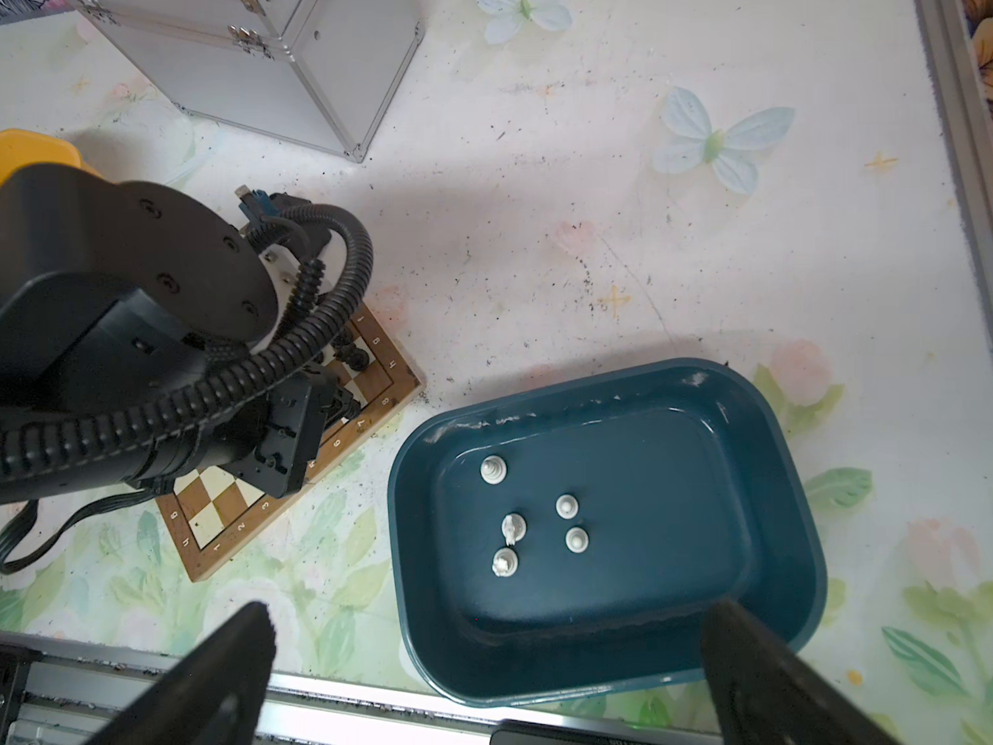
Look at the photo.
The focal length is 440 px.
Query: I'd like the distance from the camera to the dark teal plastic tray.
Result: ~12.9 in
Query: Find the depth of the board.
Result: ~14.5 in
